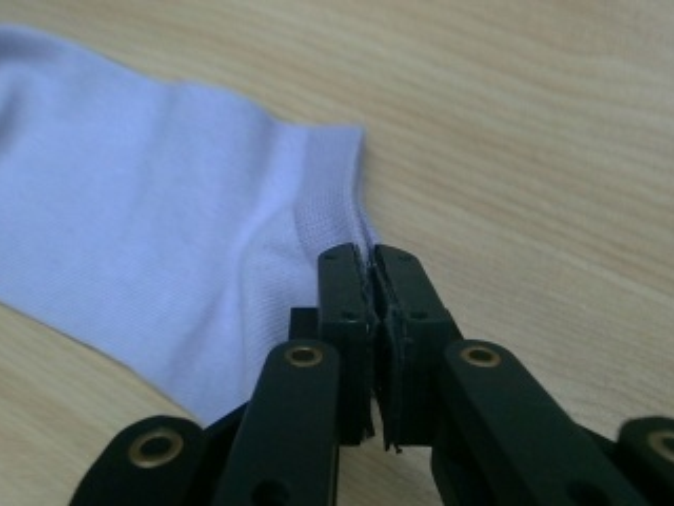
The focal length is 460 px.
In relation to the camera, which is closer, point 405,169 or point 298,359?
point 298,359

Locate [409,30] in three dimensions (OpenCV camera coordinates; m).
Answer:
(0.025, -0.078, 0.161)

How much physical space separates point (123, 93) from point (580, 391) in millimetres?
159

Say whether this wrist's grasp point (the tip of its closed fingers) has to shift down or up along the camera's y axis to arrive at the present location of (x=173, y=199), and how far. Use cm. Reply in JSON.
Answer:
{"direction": "up", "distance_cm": 2.2}

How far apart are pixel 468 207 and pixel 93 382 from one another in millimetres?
113

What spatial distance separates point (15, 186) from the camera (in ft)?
0.448

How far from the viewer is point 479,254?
0.129 meters

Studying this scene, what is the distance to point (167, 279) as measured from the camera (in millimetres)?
125

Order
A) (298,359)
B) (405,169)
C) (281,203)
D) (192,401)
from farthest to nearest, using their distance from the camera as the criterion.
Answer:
1. (405,169)
2. (281,203)
3. (192,401)
4. (298,359)

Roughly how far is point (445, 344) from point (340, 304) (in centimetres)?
1.9

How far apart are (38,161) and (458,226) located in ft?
0.426

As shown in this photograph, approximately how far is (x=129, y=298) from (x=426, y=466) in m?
0.087

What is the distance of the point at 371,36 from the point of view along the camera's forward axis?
6.28 inches

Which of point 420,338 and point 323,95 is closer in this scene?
point 420,338

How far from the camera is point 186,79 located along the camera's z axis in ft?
0.500

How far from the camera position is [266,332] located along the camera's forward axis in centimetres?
9.5

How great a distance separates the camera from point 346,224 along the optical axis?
0.105 metres

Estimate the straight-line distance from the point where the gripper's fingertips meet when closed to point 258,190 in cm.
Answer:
3.6

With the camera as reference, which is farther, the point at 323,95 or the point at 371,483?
the point at 323,95

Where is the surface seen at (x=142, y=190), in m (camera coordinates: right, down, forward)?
(-0.058, -0.019, 0.135)

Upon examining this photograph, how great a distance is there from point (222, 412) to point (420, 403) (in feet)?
0.138

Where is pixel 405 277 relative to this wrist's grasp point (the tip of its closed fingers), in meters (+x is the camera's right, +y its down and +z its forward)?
(0.007, -0.002, -0.026)

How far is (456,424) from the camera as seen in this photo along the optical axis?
0.068 m

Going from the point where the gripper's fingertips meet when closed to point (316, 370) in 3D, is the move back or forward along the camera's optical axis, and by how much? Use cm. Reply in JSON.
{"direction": "back", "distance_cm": 4.7}

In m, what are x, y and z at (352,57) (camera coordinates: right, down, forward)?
(0.005, -0.067, 0.156)

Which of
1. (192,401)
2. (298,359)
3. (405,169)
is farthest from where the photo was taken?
(405,169)

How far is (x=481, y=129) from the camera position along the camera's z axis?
145mm
